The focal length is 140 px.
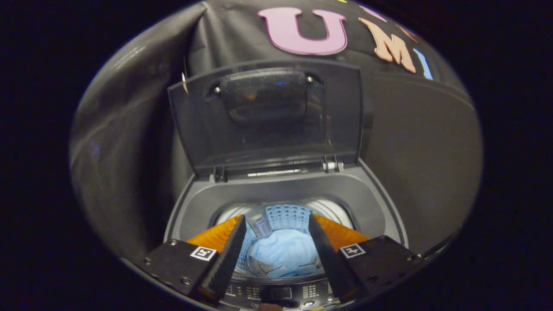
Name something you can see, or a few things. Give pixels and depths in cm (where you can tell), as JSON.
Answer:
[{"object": "washing machine", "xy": [376, 203], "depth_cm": 17.9}, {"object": "booth", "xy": [431, 142]}, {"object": "drum", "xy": [284, 216]}, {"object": "clothes", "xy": [283, 252]}, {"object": "control panel", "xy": [276, 293]}]

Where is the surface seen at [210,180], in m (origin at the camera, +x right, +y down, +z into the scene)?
(-0.138, 0.044, 0.255)

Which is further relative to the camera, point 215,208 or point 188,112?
point 215,208

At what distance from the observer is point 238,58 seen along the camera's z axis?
1.051ft

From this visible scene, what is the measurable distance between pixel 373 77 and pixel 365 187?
46.8 centimetres

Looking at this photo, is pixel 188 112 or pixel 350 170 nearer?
pixel 188 112

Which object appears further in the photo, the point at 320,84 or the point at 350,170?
the point at 350,170

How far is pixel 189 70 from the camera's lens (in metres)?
0.28

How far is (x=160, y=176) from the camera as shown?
0.28 meters

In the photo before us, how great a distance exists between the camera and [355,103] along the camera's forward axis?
20.7cm

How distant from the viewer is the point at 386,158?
259 mm

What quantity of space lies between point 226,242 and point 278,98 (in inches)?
8.58

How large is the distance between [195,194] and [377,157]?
1.355 feet

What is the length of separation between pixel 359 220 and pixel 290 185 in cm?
15.1

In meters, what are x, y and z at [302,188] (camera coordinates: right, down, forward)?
(0.043, 0.060, 0.260)

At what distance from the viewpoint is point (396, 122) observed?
0.21 metres

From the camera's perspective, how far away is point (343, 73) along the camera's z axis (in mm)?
177

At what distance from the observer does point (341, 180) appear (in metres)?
0.25
